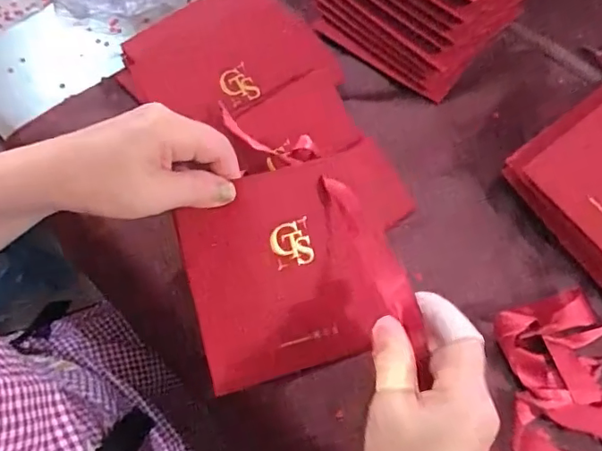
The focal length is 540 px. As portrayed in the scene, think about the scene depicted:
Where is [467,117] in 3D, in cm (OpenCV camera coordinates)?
(15.0, -9.7, 48.1)

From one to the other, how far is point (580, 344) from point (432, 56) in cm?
25.5

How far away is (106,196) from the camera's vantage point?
303 mm

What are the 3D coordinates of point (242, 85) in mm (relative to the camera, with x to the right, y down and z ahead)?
(-48, -115, 440)

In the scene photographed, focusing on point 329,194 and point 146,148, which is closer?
point 146,148

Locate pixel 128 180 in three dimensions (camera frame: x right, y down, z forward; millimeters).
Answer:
(-96, -25, 301)

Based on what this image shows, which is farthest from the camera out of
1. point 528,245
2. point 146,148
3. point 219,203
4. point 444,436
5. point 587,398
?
point 528,245

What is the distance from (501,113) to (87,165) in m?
0.365

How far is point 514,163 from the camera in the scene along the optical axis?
0.423 metres

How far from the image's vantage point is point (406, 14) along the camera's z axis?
1.486ft

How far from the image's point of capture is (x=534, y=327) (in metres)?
0.382

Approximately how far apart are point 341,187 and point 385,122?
0.126 meters

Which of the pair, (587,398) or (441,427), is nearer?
(441,427)

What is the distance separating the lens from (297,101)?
0.434m

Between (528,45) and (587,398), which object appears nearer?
(587,398)

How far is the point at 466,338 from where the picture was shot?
0.295 m

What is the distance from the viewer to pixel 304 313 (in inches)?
14.52

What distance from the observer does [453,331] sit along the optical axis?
0.981 feet

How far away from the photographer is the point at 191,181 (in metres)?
0.322

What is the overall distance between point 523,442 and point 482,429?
10.9 cm

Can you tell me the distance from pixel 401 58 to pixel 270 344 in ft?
0.904

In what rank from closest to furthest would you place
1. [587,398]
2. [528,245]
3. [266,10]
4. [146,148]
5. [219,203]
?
[146,148]
[219,203]
[587,398]
[528,245]
[266,10]

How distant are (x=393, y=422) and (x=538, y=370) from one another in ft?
0.484
